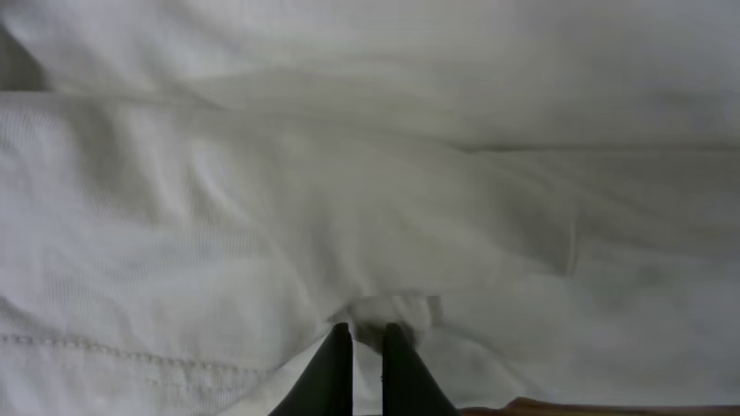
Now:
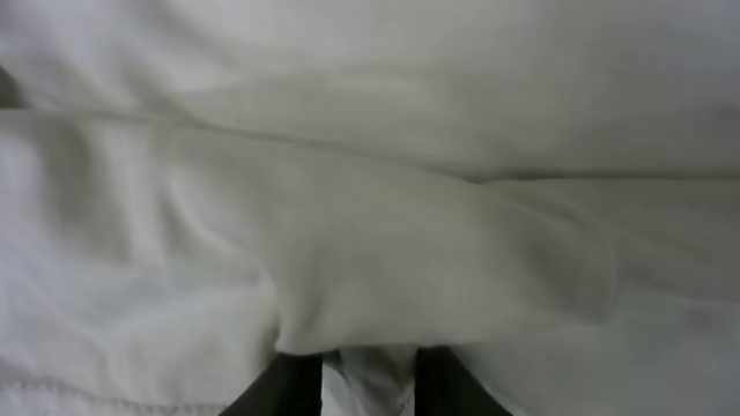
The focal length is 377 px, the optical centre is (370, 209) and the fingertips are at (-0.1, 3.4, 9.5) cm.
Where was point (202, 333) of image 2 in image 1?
[221, 292]
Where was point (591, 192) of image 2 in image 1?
[561, 163]
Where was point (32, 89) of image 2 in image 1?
[58, 75]
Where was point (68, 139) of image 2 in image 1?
[95, 118]
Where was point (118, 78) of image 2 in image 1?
[138, 66]
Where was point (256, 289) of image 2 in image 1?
[269, 252]
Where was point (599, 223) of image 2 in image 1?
[568, 190]
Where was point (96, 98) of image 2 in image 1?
[119, 84]
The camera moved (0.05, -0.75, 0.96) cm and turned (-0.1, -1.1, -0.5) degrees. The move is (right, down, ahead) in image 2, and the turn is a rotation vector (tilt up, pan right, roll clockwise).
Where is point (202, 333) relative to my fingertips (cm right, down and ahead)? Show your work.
Match in image 1: (221, 292)
Lens distortion: small
With the camera's turn undone = (221, 292) rotated by (0.1, 1.1, 0.5) degrees = (229, 289)
Shift in y = 289 - 333 = -44 px
Pixels from centre = 289 - 209 = 80 px
Depth = (focal length · move down - pixels from centre · move ahead) / shift = (377 · (-0.75) - 80 · 0.96) / (-44) = (-282.75 - 76.8) / (-44) = -359.55 / (-44) = 8.2 cm
Right of the camera = (x - centre x) · depth / focal length = (202 - 370) · 8.2 / 377 = -3.7 cm
Down from the camera = (y - centre y) · depth / focal length = (333 - 209) · 8.2 / 377 = 2.7 cm
Offset = (right, down, depth) - fingertips = (-3.7, 2.7, 8.2) - (-0.1, 3.4, 9.5) = (-3.6, -0.7, -1.3) cm
Would closing now pinch that exact spot? maybe
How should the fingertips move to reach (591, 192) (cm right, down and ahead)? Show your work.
Match in image 1: (561, 163)
Lens distortion: small
With the camera's turn undone = (561, 163) rotated by (0.1, 1.1, 0.5) degrees = (571, 164)
Shift in y = 164 - 192 = -28 px
Pixels from centre = 164 - 209 = -45 px
Depth = (focal length · move down - pixels from centre · move ahead) / shift = (377 · (-0.75) - (-45) · 0.96) / (-28) = (-282.75 - (-43.2)) / (-28) = -239.55 / (-28) = 8.6 cm
Right of the camera = (x - centre x) · depth / focal length = (591 - 370) · 8.6 / 377 = 5.0 cm
Down from the camera = (y - centre y) · depth / focal length = (192 - 209) · 8.6 / 377 = -0.4 cm
Offset = (right, down, depth) - fingertips = (5.0, -0.4, 8.6) - (-0.1, 3.4, 9.5) = (5.1, -3.8, -0.9) cm
Would closing now pinch that exact spot? no
